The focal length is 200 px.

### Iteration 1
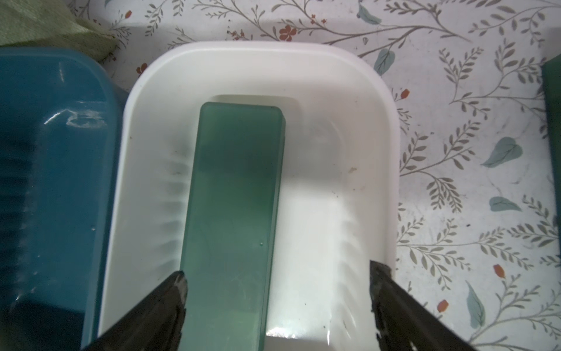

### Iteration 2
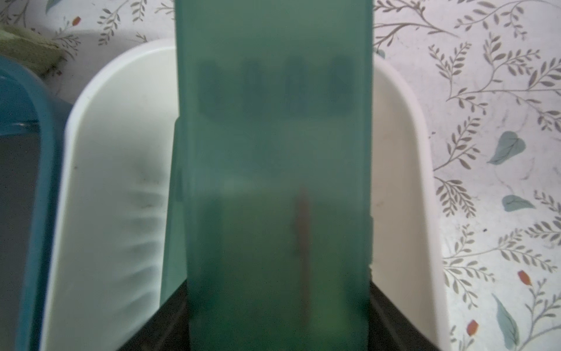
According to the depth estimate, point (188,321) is 0.074 metres from the camera.
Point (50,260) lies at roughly 0.083 metres from the camera.
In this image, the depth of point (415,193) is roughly 0.087 metres.
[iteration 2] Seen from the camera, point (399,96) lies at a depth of 0.091 metres.
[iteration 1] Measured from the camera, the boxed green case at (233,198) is 0.152 metres away.
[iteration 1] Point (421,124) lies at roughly 0.168 metres from the camera.
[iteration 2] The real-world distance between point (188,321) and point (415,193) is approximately 0.106 metres.
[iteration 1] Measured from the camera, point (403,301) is 0.075 metres away.
